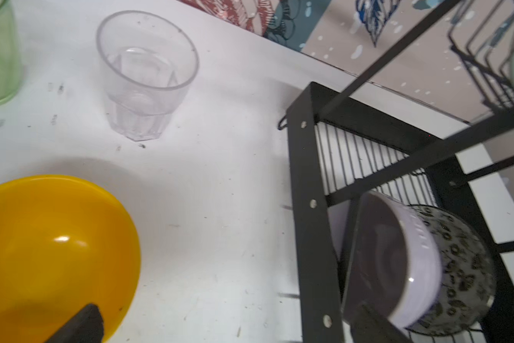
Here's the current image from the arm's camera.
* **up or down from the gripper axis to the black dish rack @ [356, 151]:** Down
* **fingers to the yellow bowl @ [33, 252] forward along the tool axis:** 0.08 meters
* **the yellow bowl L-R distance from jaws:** Left 0.14 meters
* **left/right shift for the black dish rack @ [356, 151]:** Right 0.21 meters
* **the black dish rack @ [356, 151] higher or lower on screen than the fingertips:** Higher
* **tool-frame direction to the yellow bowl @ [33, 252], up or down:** Down
